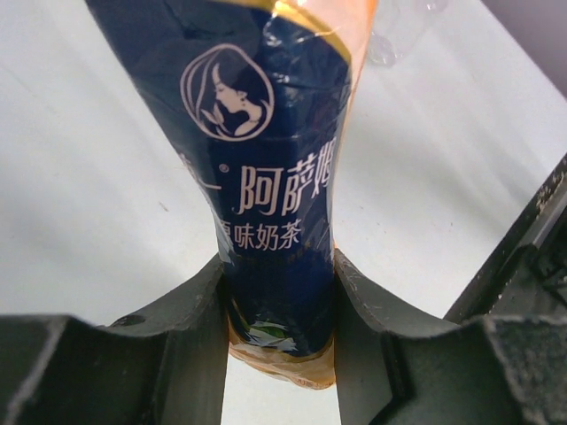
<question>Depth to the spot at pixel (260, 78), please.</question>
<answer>roughly 6.4 centimetres</answer>
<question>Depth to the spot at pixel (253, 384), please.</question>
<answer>roughly 25.7 centimetres</answer>
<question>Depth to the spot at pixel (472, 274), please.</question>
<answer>roughly 36.9 centimetres</answer>
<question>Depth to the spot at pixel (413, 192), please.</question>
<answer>roughly 37.8 centimetres</answer>
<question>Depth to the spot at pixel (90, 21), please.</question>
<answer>roughly 31.3 centimetres</answer>
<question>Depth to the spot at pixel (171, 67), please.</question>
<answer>roughly 6.6 centimetres</answer>
